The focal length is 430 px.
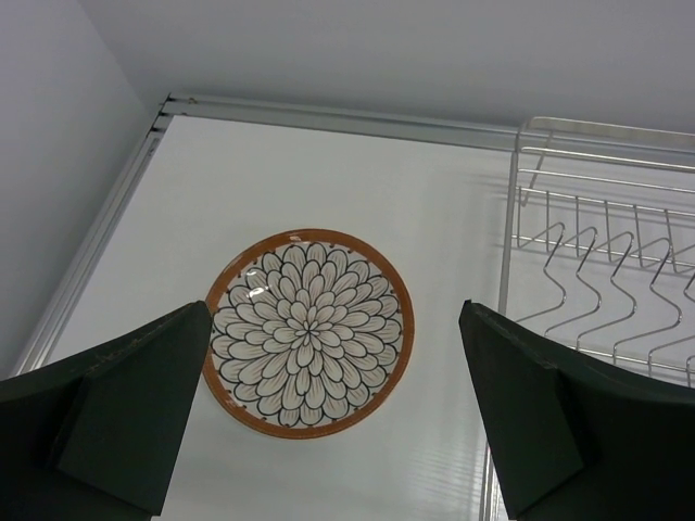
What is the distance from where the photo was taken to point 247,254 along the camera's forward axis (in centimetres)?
44.0

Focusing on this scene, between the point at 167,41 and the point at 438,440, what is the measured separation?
59.0 cm

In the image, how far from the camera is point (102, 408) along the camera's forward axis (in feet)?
0.288

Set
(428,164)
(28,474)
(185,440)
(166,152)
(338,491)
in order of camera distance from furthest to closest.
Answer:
(166,152)
(428,164)
(185,440)
(338,491)
(28,474)

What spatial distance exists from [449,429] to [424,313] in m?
0.112

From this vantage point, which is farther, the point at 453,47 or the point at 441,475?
the point at 453,47

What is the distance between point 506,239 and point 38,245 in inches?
22.59

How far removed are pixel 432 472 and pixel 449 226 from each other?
9.95 inches

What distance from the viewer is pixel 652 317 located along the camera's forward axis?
41.5cm

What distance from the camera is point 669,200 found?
476 mm

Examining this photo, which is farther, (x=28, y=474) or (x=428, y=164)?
(x=428, y=164)

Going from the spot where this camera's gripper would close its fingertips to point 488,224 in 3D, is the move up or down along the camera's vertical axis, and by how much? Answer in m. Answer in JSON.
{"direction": "up", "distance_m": 0.060}

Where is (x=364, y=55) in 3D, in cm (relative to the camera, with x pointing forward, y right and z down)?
(52.4, 1.6, -25.4)

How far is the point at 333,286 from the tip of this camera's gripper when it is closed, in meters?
0.297

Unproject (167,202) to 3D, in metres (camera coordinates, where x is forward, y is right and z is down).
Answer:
(0.523, -0.227, -0.072)

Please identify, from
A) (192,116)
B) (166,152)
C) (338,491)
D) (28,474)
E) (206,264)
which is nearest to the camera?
(28,474)

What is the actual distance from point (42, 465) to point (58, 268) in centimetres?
61.8

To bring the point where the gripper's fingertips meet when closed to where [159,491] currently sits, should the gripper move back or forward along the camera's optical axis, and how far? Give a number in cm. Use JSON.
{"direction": "back", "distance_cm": 3.6}

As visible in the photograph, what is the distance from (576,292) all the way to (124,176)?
58.6 centimetres

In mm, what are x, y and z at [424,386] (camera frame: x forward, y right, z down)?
(399, 68, 119)

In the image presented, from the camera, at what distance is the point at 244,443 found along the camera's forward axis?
1.264 feet

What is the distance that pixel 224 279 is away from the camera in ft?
1.405

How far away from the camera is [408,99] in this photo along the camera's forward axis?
56.6 cm

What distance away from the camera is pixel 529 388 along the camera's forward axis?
0.310 feet

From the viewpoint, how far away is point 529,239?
46.3cm

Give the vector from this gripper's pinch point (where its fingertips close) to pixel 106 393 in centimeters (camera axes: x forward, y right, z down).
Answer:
(-6.0, -4.5, 1.0)

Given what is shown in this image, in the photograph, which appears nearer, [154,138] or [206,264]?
[206,264]
